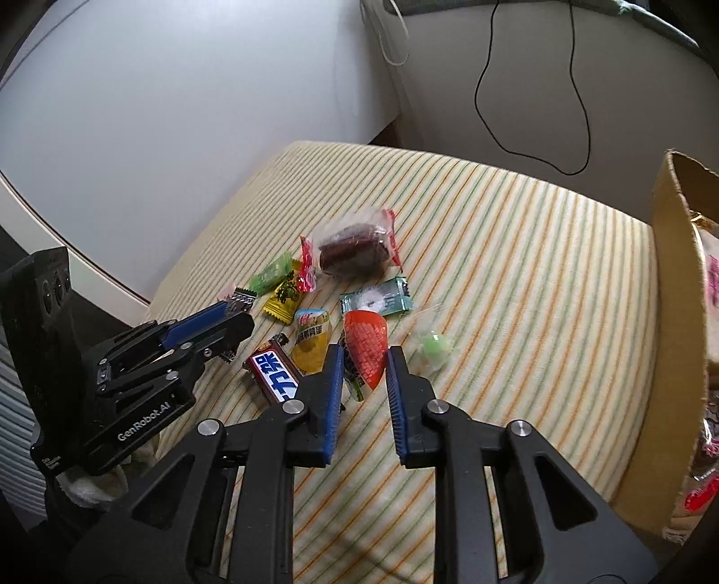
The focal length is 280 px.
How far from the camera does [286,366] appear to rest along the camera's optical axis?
0.16 metres

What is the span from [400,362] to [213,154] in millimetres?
361

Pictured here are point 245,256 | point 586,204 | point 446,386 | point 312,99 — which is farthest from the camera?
point 312,99

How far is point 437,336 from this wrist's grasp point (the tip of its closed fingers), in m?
0.05

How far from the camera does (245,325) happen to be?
0.16 meters

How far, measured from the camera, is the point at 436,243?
19.1cm

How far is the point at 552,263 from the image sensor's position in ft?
0.50

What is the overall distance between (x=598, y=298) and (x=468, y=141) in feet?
1.59

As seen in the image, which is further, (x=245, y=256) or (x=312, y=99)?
(x=312, y=99)

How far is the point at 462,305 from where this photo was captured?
16.3cm

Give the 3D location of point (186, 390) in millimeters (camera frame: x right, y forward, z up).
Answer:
(-82, 104, -50)

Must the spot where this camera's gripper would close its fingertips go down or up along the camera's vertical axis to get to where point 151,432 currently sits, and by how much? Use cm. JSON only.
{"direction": "down", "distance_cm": 3.0}

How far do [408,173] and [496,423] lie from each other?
0.21 metres

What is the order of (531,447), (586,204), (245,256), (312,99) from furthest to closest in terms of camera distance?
(312,99)
(245,256)
(586,204)
(531,447)

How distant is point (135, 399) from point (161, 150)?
30.6 cm

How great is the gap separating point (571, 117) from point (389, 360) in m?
0.52

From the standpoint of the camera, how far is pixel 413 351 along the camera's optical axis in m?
0.16

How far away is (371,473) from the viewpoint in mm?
128

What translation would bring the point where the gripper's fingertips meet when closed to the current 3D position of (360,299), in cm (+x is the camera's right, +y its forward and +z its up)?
(-0.2, 5.5, 2.6)

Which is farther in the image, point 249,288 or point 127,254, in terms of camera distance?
point 127,254

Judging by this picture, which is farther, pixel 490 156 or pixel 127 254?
pixel 490 156

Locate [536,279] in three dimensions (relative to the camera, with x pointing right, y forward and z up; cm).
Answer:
(11.3, 15.3, 0.3)

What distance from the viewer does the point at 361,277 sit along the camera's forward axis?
0.647ft

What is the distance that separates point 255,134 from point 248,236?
189 mm

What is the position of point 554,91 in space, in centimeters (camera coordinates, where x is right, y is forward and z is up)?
(32.2, 28.9, 31.9)

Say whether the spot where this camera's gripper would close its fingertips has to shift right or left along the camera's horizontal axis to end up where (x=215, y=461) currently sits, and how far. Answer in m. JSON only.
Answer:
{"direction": "left", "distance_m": 0.038}

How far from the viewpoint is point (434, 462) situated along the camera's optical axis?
0.06m
